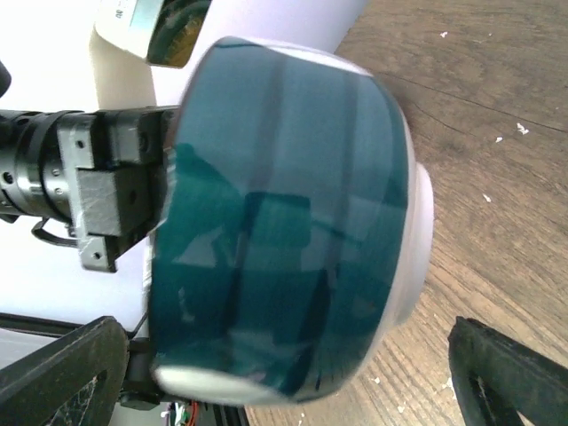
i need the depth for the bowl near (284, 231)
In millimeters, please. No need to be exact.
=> 79
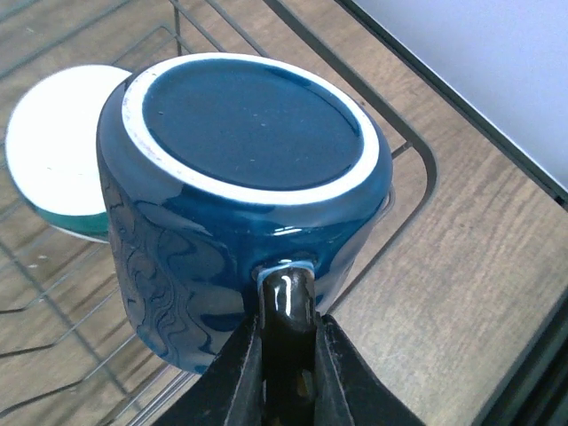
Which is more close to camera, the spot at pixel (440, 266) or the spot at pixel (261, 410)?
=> spot at pixel (261, 410)
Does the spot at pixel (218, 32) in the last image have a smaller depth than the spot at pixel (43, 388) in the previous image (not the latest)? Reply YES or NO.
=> NO
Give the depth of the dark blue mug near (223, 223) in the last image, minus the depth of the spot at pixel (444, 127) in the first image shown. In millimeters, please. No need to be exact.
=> -306
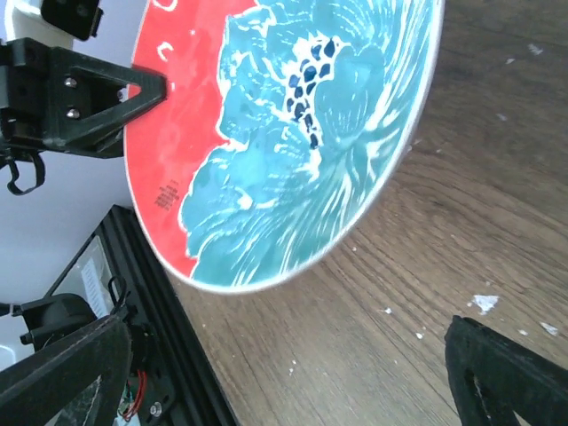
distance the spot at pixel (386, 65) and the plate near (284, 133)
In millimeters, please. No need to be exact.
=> 55
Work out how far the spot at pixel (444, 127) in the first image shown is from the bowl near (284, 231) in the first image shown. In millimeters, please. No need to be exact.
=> 363
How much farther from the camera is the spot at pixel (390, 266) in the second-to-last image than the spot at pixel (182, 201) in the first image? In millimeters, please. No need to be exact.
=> 199
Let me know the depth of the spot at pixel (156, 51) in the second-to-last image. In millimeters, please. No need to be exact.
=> 291
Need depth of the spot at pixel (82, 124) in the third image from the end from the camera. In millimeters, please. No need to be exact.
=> 123
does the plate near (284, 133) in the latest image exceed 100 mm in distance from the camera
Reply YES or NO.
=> YES
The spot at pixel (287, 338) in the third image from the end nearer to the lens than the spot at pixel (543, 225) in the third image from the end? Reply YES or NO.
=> YES
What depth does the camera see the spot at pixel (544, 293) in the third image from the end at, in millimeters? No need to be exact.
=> 260
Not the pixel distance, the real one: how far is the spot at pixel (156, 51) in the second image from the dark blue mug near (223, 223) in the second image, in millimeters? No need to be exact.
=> 275
